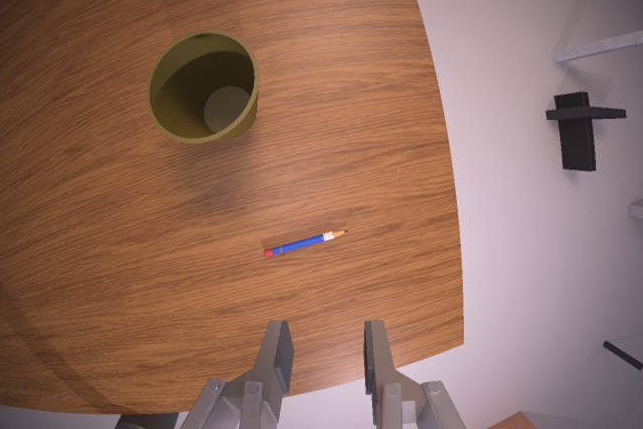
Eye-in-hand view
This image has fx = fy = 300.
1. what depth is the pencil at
approximately 11 inches
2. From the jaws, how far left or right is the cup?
left 5 inches
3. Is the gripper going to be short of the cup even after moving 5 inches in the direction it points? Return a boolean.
true
